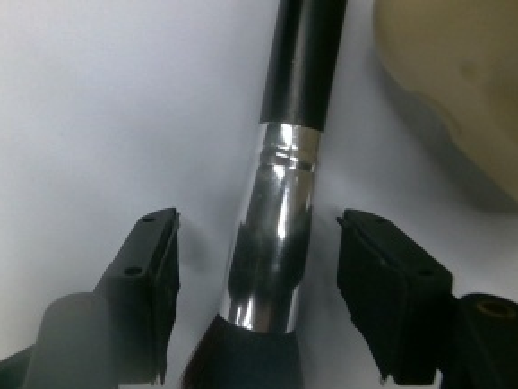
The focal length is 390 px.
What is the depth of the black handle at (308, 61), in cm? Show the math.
Real span: about 1.6 cm
Edge pixels: (270, 55), (334, 66)
Apparent span = sqrt((334 - 270)^2 + (66 - 55)^2) = 65 px
Distance from the camera = focal length * real span / apparent span = 390 * 1.6 / 65 = 9.6 cm
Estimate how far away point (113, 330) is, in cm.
6.7
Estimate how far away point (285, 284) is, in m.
0.10
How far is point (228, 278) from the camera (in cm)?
10.1
